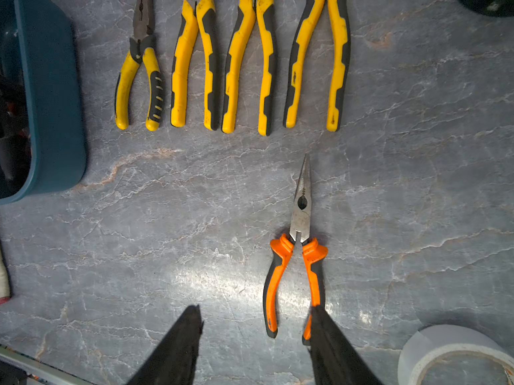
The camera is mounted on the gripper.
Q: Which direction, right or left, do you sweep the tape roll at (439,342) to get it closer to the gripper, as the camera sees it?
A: left
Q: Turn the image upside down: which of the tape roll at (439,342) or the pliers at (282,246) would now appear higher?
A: the tape roll
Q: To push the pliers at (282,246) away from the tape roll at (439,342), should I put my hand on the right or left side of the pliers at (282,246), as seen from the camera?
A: right
